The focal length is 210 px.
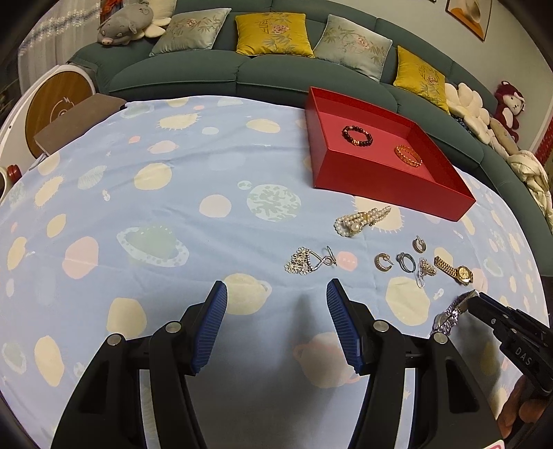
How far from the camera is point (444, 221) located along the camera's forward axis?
0.23 m

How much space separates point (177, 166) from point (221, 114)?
5.73 inches

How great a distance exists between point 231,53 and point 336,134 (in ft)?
3.00

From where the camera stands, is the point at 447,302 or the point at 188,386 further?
the point at 447,302

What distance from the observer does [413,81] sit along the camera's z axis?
0.83m

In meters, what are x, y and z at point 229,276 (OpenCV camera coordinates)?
(-0.035, 0.033, 0.151)

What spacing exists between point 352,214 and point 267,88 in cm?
75.2

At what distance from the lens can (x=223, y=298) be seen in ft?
0.37

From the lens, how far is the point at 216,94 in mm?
736

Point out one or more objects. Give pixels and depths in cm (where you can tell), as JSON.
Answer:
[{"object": "brown box", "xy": [80, 123]}, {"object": "green sofa", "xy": [241, 72], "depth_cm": 68.0}]

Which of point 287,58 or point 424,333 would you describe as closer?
point 424,333

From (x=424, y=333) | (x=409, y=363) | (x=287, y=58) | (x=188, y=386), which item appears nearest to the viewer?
(x=409, y=363)

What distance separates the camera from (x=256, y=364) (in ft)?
0.39

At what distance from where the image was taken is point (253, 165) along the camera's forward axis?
23.1cm

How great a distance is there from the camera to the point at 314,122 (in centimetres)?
25.0

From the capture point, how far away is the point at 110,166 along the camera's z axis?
20.0cm

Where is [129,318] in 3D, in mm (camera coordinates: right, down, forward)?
(-105, 61, 116)

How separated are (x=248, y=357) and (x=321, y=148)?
0.637 feet
